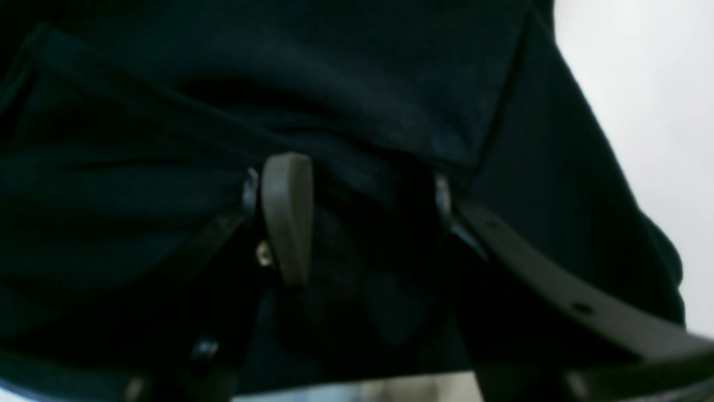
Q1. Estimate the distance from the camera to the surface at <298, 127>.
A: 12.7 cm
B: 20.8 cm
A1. A: 12.7 cm

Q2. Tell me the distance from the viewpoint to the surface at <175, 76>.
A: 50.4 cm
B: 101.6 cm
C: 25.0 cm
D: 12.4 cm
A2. D: 12.4 cm

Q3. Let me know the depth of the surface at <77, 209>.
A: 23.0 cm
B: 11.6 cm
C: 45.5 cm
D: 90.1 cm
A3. B: 11.6 cm

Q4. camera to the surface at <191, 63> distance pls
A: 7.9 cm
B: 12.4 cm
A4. B: 12.4 cm

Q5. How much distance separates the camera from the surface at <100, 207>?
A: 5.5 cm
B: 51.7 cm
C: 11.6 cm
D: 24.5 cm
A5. C: 11.6 cm

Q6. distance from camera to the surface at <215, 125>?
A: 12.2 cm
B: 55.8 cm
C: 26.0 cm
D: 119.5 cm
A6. A: 12.2 cm

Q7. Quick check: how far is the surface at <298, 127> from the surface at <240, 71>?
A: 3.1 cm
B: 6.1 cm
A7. A: 3.1 cm

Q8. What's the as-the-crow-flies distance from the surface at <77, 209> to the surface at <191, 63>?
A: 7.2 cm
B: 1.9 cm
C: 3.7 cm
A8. A: 7.2 cm

